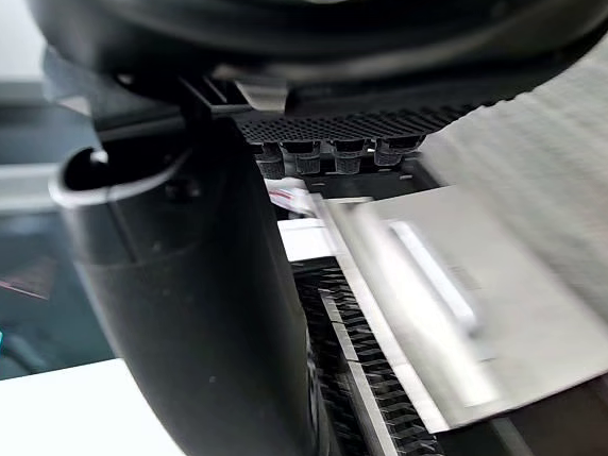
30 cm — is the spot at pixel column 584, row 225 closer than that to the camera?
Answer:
no
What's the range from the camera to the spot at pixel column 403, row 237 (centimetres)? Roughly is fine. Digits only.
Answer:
38
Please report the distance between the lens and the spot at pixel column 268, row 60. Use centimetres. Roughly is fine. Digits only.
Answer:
5
